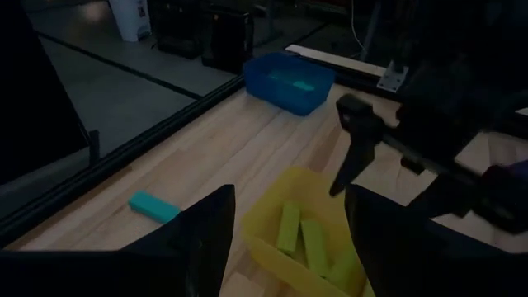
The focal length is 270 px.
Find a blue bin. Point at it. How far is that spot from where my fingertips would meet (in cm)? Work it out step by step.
Where the fingertips would meet: at (290, 197), depth ≈ 11.0 cm
Blue bin: at (283, 73), depth ≈ 66.6 cm
Ahead = object depth - fingertip depth = 66.6 - 11.0 = 55.6 cm
Right of the fingertips ≈ 3.4 cm
Down from the fingertips ≈ -21.3 cm
Distance = sqrt(ahead^2 + right^2 + down^2) = sqrt(55.6^2 + 3.4^2 + (-21.3)^2) = 59.6 cm
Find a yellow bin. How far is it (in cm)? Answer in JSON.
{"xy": [301, 186], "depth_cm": 37.0}
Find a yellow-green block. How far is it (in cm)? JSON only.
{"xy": [289, 229], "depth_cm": 34.4}
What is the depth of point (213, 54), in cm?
256.9
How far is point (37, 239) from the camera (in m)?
0.333
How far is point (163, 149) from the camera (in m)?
0.472
